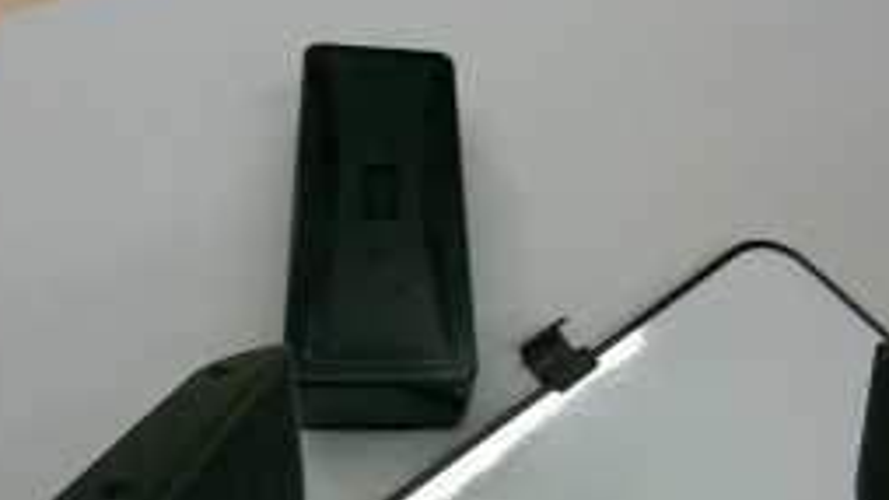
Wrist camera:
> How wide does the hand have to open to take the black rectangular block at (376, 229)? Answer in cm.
Maybe 4.7cm.
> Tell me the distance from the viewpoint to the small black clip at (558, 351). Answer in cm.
Somewhere near 23.0cm.
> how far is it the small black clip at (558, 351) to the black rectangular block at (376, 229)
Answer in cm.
Close to 6.5cm.
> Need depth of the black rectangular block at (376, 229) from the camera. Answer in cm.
21.3cm.
